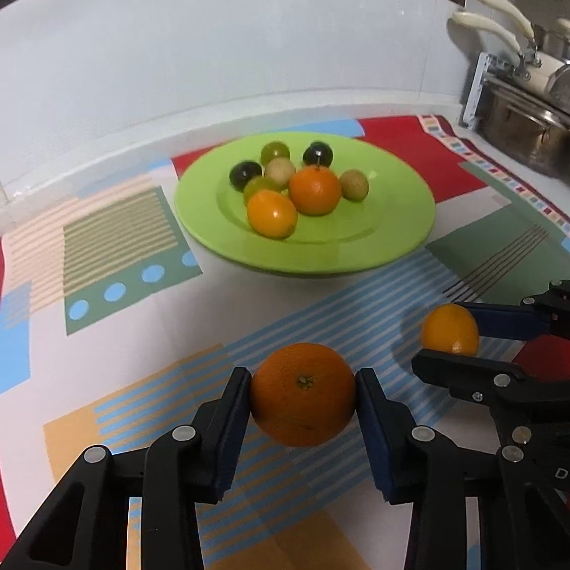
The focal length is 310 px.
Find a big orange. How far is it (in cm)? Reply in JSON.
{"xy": [302, 390], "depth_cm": 10.1}
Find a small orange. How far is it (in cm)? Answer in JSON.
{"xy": [450, 327], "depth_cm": 13.1}
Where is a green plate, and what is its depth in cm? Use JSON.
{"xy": [369, 233], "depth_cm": 21.7}
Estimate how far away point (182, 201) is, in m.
0.218
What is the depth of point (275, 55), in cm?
26.1
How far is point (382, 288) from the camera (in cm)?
19.6
